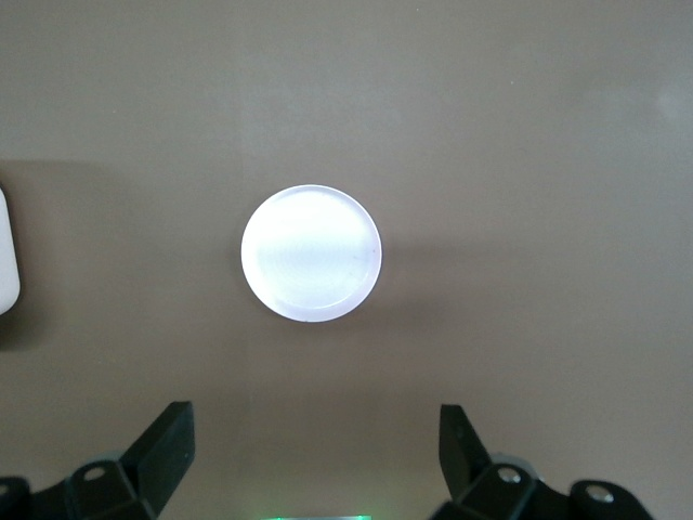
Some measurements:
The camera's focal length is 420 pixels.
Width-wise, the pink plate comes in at 18.6 cm.
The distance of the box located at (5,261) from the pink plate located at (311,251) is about 38.6 cm.
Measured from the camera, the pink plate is 57.0 cm away.
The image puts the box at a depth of 52.6 cm.
